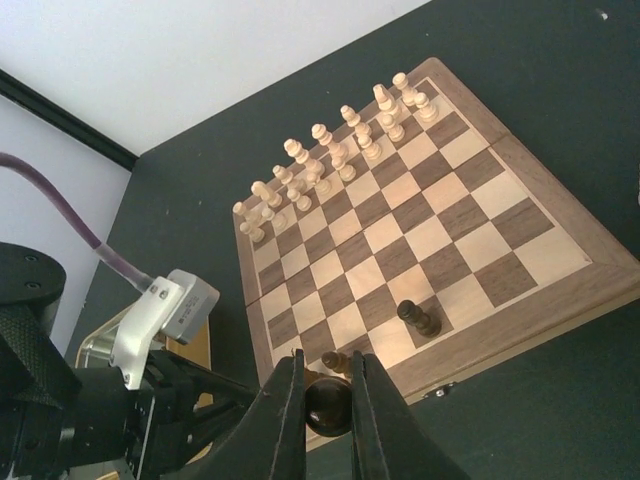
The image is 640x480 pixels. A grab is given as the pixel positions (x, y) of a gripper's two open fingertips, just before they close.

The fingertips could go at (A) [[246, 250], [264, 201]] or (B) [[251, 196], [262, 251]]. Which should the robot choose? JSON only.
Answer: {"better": "B", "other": "blocked"}

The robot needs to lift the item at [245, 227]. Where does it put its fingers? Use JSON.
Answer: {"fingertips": [[249, 204], [255, 247]]}

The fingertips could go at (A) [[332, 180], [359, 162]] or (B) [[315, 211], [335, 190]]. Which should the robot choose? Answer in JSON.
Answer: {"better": "A", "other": "misses"}

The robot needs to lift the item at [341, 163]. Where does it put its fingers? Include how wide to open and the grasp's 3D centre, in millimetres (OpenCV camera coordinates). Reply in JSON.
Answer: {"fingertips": [[335, 182], [356, 161]], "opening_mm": 29, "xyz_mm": [30, -69, 389]}

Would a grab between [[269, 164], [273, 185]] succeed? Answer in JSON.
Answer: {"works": false, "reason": "misses"}

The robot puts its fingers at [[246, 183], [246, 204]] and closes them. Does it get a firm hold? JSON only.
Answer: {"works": false, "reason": "misses"}

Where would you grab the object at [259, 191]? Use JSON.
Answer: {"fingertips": [[262, 202], [281, 193]]}

